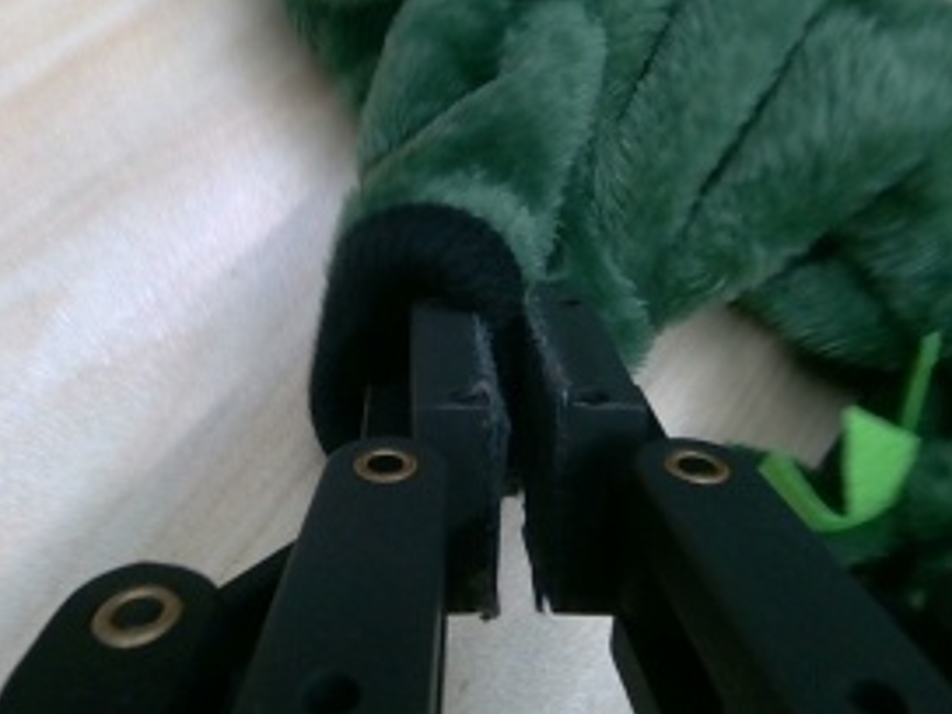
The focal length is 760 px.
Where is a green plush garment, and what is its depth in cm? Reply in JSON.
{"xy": [666, 89], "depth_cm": 13.0}
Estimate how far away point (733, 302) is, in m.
0.15
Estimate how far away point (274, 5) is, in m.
0.15
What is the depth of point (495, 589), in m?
0.08
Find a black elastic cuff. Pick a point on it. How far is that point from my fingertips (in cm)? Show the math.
Where the fingertips would meet: pixel (492, 348), depth ≈ 11.4 cm
Black elastic cuff: pixel (418, 253), depth ≈ 9.0 cm
Ahead = object depth - fingertip depth = 9.0 - 11.4 = -2.4 cm
Right of the fingertips ≈ -1.1 cm
Down from the fingertips ≈ -1.3 cm
Distance = √(ahead² + right² + down²) = √((-2.4)² + (-1.1)² + (-1.3)²) = 2.9 cm
